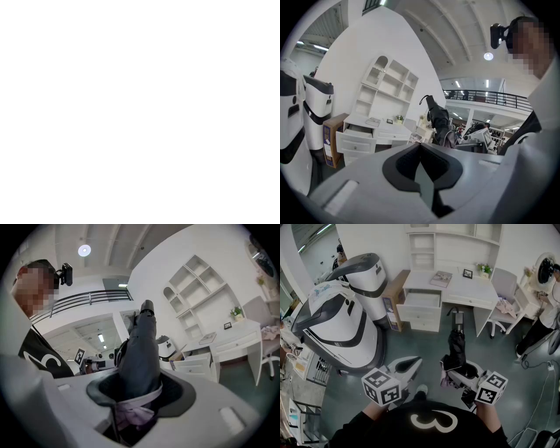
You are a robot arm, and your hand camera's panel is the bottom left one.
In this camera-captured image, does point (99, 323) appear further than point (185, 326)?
Yes

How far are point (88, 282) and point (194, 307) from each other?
13.611 feet

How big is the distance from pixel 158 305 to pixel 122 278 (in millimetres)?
3209

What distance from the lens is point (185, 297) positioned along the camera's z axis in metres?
1.036

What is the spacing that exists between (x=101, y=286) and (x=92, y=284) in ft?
1.585

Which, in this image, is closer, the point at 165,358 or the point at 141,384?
the point at 141,384

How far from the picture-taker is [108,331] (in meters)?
3.331

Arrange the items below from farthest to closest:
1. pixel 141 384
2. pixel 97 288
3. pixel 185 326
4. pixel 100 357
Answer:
1. pixel 97 288
2. pixel 185 326
3. pixel 100 357
4. pixel 141 384

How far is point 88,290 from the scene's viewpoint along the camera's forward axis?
2.008 metres

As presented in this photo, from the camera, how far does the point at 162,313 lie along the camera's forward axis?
169.3 cm

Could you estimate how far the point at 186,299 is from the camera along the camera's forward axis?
40.15 inches

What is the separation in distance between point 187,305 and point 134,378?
1.247 meters

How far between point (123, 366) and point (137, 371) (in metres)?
0.022

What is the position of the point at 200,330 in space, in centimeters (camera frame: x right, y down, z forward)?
(114.6, -10.6, 101.7)

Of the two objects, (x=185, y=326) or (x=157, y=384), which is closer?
(x=157, y=384)

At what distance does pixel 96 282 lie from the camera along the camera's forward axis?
231.5cm

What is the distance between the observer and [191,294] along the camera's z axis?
935 mm

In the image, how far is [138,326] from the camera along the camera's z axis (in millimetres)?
107

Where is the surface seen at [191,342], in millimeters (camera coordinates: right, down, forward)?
(877, 117, 976)

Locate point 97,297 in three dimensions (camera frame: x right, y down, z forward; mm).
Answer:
(-1648, -1444, 2048)

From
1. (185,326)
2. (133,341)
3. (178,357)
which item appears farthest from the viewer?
(185,326)

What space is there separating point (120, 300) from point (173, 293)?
2136mm

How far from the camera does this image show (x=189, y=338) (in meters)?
1.073
